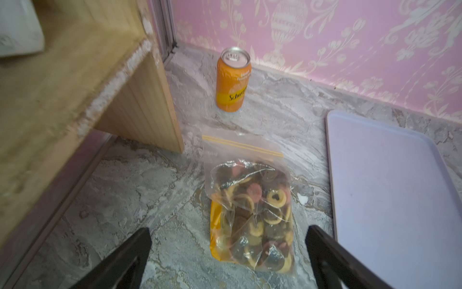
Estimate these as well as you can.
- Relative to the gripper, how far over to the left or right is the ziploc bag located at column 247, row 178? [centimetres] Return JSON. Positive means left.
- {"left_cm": -3.2}
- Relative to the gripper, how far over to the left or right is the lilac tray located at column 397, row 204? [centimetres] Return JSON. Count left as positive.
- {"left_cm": -33.0}
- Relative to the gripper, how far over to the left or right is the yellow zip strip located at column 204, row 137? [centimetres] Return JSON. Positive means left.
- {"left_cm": 5.1}
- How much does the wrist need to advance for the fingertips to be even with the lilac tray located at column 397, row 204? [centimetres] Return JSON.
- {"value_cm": 16.9}
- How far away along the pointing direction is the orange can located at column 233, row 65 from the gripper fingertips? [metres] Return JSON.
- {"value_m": 0.244}
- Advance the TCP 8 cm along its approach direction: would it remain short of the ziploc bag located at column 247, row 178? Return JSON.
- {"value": true}
